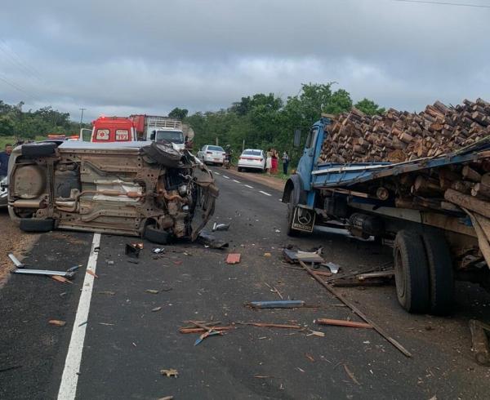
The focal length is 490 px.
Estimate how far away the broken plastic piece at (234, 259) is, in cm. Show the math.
Opposite edges: (226, 258), (240, 258)
Real span ≈ 23.8 cm
Apparent span = 240 − 226 = 14 px
Distance = focal length × real span / apparent span = 490 × 23.8 / 14 = 833.0 cm
